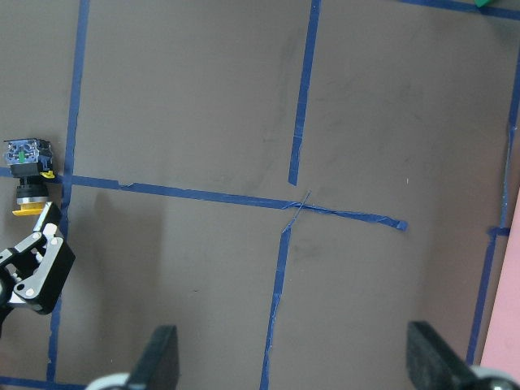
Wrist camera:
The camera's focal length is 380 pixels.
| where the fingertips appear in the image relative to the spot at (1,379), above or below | above |
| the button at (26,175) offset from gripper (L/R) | left: 0.248 meters |
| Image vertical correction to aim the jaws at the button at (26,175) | up |
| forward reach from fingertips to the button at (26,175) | 0.219 meters |
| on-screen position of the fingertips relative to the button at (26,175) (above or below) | below |
